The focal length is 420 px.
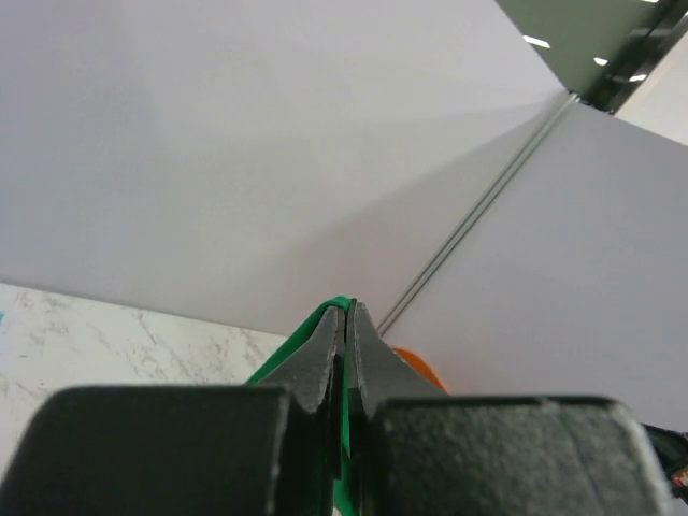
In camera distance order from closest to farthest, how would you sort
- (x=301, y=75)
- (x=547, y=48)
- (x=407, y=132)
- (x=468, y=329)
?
(x=301, y=75) < (x=407, y=132) < (x=468, y=329) < (x=547, y=48)

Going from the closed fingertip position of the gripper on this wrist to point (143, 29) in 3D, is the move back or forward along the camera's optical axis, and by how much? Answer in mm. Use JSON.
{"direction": "forward", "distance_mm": 485}

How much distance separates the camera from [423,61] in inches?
33.43

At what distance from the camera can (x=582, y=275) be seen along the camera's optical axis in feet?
3.061

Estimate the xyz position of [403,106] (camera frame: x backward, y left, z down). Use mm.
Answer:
(-892, -114, -325)

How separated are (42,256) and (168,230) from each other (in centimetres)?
22.5

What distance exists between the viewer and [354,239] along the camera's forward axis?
3.478 feet

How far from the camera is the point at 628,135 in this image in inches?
37.07

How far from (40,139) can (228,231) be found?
35.9 centimetres

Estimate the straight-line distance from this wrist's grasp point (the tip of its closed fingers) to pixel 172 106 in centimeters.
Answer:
69.8

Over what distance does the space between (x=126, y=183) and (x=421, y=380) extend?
812 millimetres

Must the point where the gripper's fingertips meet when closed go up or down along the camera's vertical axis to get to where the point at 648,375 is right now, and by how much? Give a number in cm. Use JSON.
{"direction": "down", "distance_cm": 20.2}

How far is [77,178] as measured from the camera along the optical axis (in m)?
0.722

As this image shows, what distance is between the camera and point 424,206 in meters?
1.091

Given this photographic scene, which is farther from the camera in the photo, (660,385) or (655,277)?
(655,277)

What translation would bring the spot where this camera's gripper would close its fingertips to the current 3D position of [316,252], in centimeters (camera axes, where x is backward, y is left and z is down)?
(-88.6, 8.0, -3.8)

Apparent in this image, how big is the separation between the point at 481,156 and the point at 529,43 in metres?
0.267

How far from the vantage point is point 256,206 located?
0.895 m

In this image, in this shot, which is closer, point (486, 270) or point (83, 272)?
point (83, 272)

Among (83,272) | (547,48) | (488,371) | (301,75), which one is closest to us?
(301,75)

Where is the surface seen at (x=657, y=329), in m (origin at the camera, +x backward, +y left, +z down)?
(-0.805, -0.594, 0.134)

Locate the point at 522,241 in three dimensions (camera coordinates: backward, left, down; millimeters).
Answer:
(-1057, -436, -47)

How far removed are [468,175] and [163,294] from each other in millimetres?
791

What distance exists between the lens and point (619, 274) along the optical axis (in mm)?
880

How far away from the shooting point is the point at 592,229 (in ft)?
3.094

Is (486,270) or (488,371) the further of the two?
(486,270)

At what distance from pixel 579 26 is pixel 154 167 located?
3.967 m
